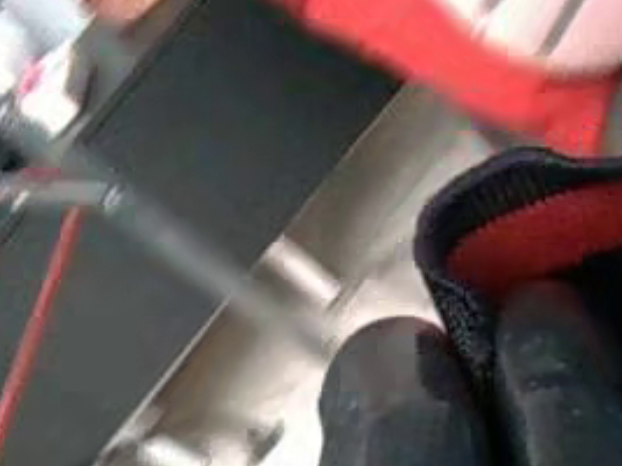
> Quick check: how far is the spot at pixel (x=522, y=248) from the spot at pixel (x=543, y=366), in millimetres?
18 mm
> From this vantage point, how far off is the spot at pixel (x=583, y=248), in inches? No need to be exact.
3 in
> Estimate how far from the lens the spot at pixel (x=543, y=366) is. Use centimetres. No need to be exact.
7 cm
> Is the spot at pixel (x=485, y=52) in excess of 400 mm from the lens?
Yes
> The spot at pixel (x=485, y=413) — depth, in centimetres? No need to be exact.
7 cm
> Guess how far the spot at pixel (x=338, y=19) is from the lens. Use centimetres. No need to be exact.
79 cm
